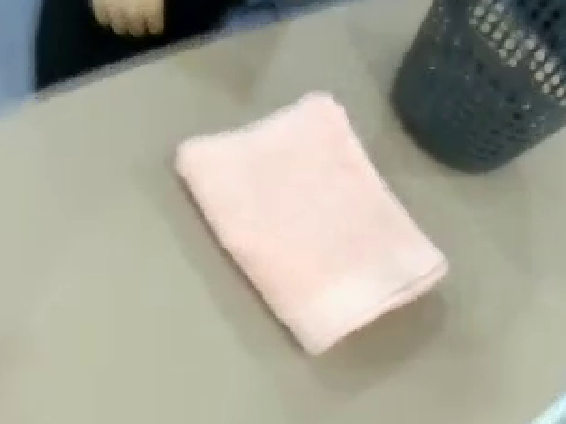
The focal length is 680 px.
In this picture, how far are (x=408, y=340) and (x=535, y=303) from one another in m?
0.206

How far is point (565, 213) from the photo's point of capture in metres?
0.907

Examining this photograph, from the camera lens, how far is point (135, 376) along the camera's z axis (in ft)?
1.964

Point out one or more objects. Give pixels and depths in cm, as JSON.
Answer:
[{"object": "towel", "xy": [309, 217], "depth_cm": 67.4}]

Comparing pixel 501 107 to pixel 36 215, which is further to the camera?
pixel 501 107

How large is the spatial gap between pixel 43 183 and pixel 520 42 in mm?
649

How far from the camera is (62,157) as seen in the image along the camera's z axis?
683mm

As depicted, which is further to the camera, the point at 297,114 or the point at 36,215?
the point at 297,114

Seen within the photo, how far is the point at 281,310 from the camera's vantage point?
0.642 metres

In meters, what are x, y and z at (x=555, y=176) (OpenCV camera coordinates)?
(0.397, -0.061, 0.938)

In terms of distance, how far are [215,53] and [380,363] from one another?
0.420 meters

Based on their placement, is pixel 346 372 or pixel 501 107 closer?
pixel 346 372

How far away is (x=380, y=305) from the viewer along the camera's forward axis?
0.639 metres

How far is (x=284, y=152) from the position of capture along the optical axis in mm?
706

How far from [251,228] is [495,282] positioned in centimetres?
33.4

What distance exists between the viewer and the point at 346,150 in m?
0.735

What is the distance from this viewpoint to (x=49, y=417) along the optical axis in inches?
21.71

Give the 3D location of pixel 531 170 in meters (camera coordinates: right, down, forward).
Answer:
(0.352, -0.066, 0.922)
